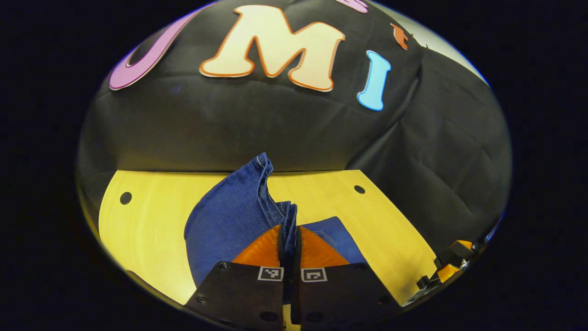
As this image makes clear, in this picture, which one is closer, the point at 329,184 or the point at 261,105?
the point at 261,105

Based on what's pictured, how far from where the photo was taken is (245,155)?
1.343 feet

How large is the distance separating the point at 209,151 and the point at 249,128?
0.437 feet

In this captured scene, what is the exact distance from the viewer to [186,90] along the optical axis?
208 millimetres

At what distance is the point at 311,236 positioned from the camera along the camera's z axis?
11.5 centimetres

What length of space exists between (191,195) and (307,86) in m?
0.447

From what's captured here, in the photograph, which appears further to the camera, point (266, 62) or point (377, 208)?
point (377, 208)

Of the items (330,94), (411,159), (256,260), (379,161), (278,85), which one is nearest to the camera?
(256,260)

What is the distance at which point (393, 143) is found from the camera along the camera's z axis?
68.2cm

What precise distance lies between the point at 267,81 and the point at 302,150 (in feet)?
0.885

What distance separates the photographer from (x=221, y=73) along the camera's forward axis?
0.218m

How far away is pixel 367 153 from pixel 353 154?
0.381ft

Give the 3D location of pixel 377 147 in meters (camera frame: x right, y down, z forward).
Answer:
(0.435, -0.121, 0.666)

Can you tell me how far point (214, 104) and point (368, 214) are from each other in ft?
1.917

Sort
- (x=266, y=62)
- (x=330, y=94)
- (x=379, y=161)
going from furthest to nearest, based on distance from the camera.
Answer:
1. (x=379, y=161)
2. (x=330, y=94)
3. (x=266, y=62)

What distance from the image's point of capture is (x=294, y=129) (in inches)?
16.08

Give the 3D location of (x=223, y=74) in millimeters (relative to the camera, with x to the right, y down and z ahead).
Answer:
(-147, -224, 222)

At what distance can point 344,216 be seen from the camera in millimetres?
413

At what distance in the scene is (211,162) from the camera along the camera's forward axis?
383mm

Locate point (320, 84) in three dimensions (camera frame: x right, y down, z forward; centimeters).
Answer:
(7.2, -25.5, 33.2)

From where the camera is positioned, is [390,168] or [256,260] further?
[390,168]

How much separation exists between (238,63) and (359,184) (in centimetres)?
64.5

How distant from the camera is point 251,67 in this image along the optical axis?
23.6 cm
